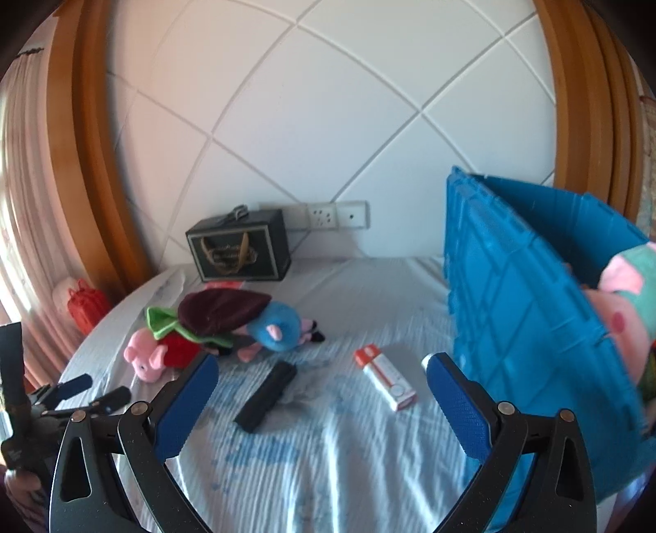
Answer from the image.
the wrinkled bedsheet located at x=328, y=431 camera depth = 12.9 in.
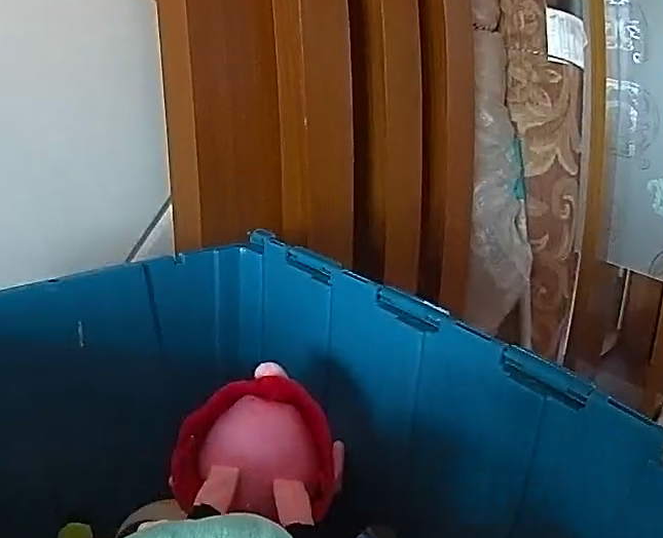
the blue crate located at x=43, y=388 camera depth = 18.6 in.
